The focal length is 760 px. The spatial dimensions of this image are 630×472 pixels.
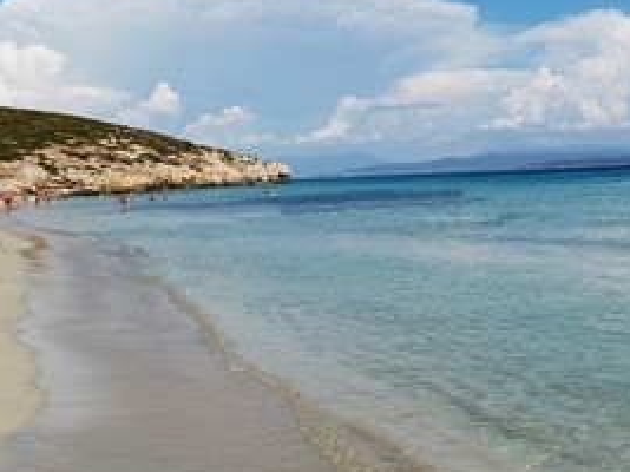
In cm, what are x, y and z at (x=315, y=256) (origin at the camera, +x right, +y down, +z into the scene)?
(13, 80, 3312)

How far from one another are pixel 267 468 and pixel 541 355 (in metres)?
6.63

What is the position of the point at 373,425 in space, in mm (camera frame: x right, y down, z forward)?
(848, 2551, 10610)

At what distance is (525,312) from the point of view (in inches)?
704

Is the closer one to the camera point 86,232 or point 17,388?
point 17,388

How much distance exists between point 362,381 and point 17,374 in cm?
581

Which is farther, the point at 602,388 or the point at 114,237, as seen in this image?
the point at 114,237

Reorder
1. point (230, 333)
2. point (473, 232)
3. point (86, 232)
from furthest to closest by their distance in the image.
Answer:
point (86, 232)
point (473, 232)
point (230, 333)

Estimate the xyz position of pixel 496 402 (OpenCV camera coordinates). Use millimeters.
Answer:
(2710, 2433, 11269)

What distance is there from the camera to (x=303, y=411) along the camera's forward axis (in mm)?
11287

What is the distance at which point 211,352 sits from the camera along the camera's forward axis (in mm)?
15594

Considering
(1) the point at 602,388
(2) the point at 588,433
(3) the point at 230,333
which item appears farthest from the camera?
(3) the point at 230,333

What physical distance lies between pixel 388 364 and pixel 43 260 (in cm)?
2341

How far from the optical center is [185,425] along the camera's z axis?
10.8 m

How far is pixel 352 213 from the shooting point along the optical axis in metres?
67.0

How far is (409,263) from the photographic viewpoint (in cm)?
2893

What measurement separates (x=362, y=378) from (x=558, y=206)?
54.2 m

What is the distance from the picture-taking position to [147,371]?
46.1ft

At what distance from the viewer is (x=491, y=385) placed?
477 inches

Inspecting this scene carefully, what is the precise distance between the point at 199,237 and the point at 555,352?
33480 millimetres

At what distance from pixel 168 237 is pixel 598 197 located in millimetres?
47982

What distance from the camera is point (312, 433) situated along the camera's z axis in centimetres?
1028

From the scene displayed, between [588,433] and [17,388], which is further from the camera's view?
[17,388]
